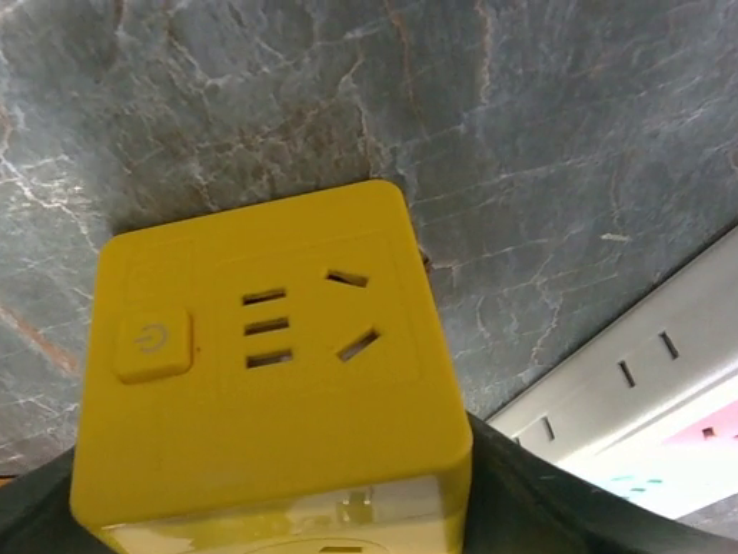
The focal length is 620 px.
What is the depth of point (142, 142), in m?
0.105
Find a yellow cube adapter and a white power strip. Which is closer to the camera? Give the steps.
Yellow cube adapter: at (272, 461), depth ~ 9.0 cm
White power strip: at (694, 404), depth ~ 14.2 cm
Depths: 9.0 < 14.2
Closer to the camera: yellow cube adapter
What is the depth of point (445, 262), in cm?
13.8
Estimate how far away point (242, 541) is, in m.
0.100
